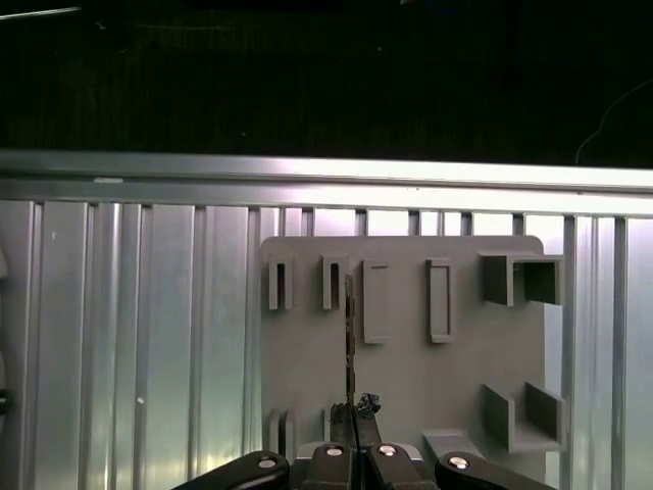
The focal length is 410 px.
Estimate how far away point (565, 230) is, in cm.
30.5
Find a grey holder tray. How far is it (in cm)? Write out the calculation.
Position in the image: (450, 319)
Endpoints: (261, 357), (543, 357)
Apparent span = 543 - 261 = 282 px
Real span ≈ 20.6 cm
Distance = focal length * real span / apparent span = 410 * 20.6 / 282 = 30.0 cm
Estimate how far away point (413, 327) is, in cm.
29.2
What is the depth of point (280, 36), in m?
1.091
